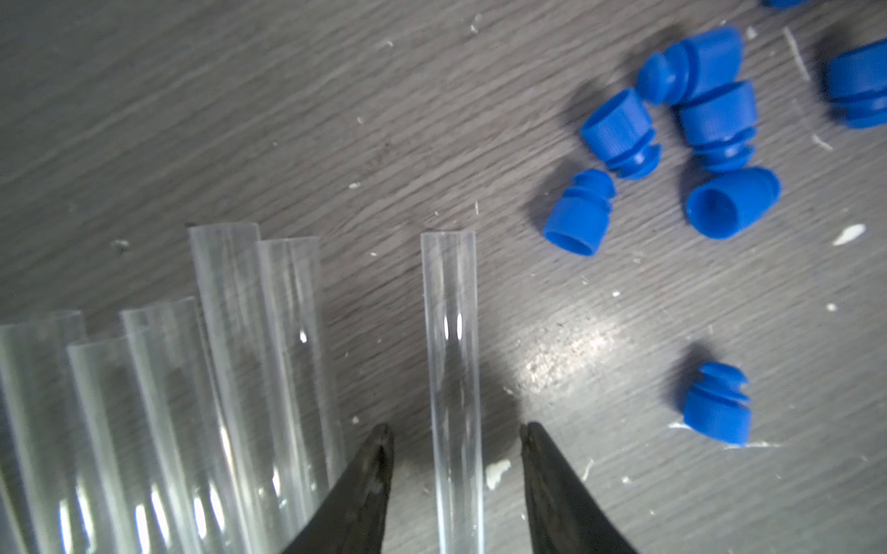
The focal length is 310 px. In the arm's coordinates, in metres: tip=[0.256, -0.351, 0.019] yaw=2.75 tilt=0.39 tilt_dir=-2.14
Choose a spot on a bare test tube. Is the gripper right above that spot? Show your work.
Bare test tube: at (448, 249)
Spot straight below the gripper: (446, 436)
Offset right in the picture ≈ 0.000 m
Offset up in the picture ≈ 0.056 m
Picture right, in the arm's axes = (cos(yaw), sin(yaw)) = (cos(2.75), sin(2.75)) = (-0.924, 0.382)
Picture up, in the arm's axes = (-sin(yaw), cos(yaw)) = (-0.382, -0.924)
Move = offset right · picture right + offset up · picture up = 0.000 · (-0.924, 0.382) + 0.056 · (-0.382, -0.924) = (-0.021, -0.052) m
Target = tip + move = (0.256, -0.351) + (-0.021, -0.052) = (0.235, -0.403) m
Distance to move = √((-0.021)² + (-0.052)²) = 0.056 m
Lined up (within 0.02 m)? 0.056 ≥ 0.02, so no
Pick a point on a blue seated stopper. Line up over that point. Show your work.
Blue seated stopper: at (697, 64)
Spot straight below the gripper: (446, 436)
Offset right in the picture ≈ 0.063 m
Offset up in the picture ≈ 0.101 m
Picture right, in the arm's axes = (cos(yaw), sin(yaw)) = (cos(2.75), sin(2.75)) = (-0.924, 0.382)
Picture up, in the arm's axes = (-sin(yaw), cos(yaw)) = (-0.382, -0.924)
Move = offset right · picture right + offset up · picture up = 0.063 · (-0.924, 0.382) + 0.101 · (-0.382, -0.924) = (-0.097, -0.069) m
Target = tip + move = (0.256, -0.351) + (-0.097, -0.069) = (0.159, -0.420) m
Distance to move = √((-0.097)² + (-0.069)²) = 0.119 m
Lined up before the move (within 0.02 m)? 0.119 ≥ 0.02, so no
